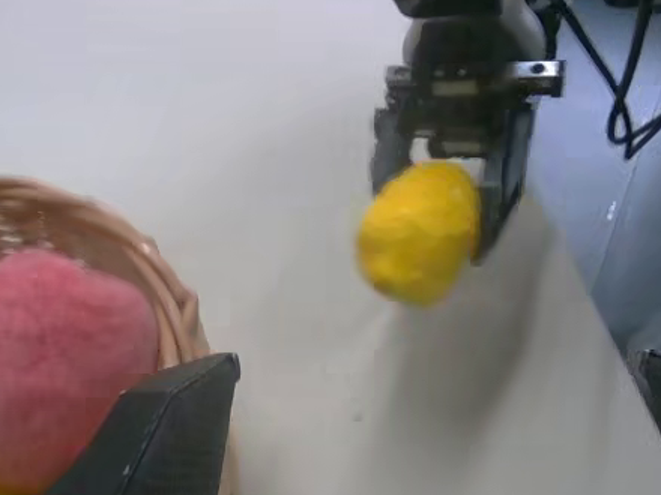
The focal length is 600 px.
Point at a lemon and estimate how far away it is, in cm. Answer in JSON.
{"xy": [419, 234], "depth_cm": 21.0}
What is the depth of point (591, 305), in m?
0.322
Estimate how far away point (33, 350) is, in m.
0.155
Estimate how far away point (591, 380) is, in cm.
29.0
